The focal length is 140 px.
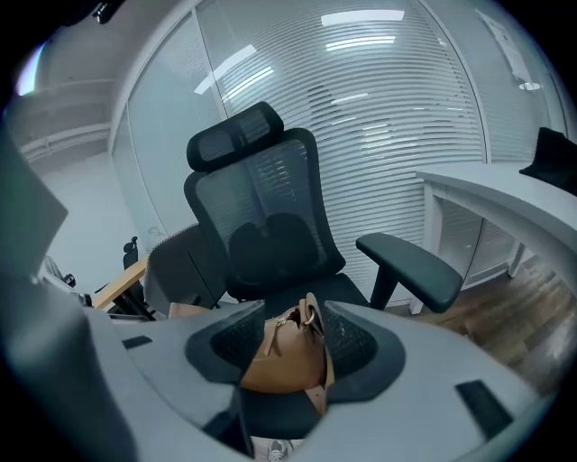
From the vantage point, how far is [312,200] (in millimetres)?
436

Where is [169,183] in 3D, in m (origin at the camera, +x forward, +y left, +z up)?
(0.718, 0.818, 0.324)

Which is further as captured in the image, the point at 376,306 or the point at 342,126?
the point at 342,126

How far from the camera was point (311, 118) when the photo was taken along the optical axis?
397 mm

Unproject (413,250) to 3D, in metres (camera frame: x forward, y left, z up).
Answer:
(0.208, -0.235, -0.036)

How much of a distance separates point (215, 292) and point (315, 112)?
899 millimetres

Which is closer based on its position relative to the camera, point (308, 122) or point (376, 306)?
point (376, 306)

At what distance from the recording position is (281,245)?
1.536 ft

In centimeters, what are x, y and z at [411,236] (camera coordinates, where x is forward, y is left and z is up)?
(45.3, -49.7, -2.2)

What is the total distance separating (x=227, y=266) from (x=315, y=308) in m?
0.424

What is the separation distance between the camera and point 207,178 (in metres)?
0.454

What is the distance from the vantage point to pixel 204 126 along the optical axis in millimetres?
505

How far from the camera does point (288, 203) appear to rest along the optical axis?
1.454ft

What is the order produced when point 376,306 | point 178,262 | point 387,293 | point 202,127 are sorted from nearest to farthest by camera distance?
1. point 387,293
2. point 376,306
3. point 178,262
4. point 202,127

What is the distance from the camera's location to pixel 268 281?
50.2 cm

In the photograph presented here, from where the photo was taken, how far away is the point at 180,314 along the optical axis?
0.194 metres

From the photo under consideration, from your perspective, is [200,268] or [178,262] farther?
[200,268]

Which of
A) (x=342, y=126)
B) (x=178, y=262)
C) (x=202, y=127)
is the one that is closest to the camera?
(x=342, y=126)

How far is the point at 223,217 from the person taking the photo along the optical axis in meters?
0.470

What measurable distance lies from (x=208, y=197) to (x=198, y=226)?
0.161m

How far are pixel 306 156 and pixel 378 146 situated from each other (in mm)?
256

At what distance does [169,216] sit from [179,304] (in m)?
1.008

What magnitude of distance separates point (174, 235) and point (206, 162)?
301mm
